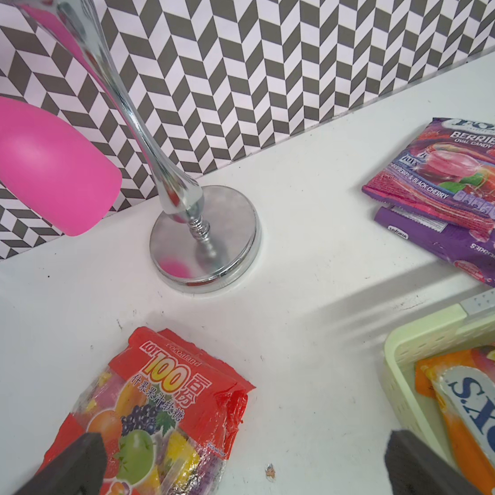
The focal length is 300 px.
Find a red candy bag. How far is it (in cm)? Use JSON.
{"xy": [171, 399], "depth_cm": 27.8}
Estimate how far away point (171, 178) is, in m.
0.32
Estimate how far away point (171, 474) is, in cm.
24.4
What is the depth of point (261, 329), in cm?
34.7
